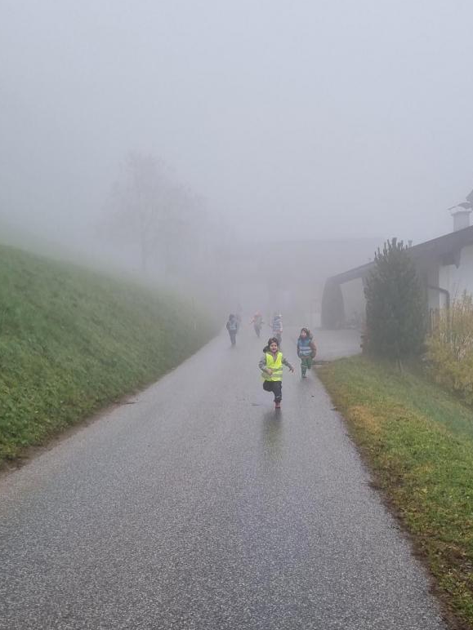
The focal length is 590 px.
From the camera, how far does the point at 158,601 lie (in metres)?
4.01

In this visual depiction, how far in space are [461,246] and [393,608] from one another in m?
20.1

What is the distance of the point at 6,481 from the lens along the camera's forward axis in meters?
7.21

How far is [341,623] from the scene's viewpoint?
3.65 meters

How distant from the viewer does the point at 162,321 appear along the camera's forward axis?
28.1 meters

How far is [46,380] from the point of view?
12.0 metres

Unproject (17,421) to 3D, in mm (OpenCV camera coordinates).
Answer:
(-3461, 1711, 9412)

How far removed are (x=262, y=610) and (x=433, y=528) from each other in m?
2.29

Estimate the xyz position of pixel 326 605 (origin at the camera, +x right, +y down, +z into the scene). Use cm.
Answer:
(62, 201, 392)

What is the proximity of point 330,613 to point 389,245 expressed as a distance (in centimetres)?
1890

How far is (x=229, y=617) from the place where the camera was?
3.76 m

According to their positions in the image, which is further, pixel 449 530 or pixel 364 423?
pixel 364 423

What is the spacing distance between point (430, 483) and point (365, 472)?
1.01 metres

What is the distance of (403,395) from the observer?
48.5 ft

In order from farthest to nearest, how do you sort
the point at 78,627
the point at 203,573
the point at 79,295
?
the point at 79,295 > the point at 203,573 > the point at 78,627

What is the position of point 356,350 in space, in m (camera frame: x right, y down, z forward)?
(5.29, 1.60, 25.58)

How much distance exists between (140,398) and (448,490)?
29.8 feet

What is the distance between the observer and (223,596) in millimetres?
4077

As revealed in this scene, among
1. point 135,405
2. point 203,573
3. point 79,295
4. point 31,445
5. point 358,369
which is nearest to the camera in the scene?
point 203,573

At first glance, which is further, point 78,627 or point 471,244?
point 471,244

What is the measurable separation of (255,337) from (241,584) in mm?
29802

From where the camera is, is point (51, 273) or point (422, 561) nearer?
point (422, 561)

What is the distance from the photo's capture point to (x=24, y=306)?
15696mm
